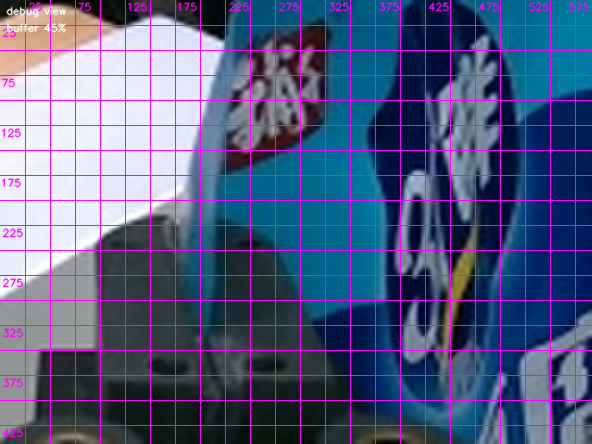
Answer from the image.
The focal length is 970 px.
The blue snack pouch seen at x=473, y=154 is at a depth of 17.1 cm.
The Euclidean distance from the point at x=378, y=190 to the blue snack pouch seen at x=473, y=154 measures 2.6 cm.
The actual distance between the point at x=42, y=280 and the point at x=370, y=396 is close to 18.2 cm.
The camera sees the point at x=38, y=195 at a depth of 48.0 cm.
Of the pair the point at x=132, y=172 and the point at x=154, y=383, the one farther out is the point at x=132, y=172.
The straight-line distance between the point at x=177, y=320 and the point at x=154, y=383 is 1.2 cm.
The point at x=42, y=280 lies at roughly 31.3 cm from the camera.
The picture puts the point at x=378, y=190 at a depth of 15.2 cm.
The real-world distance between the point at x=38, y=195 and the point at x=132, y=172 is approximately 5.3 cm.
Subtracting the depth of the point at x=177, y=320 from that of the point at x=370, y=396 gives 6.9 cm.
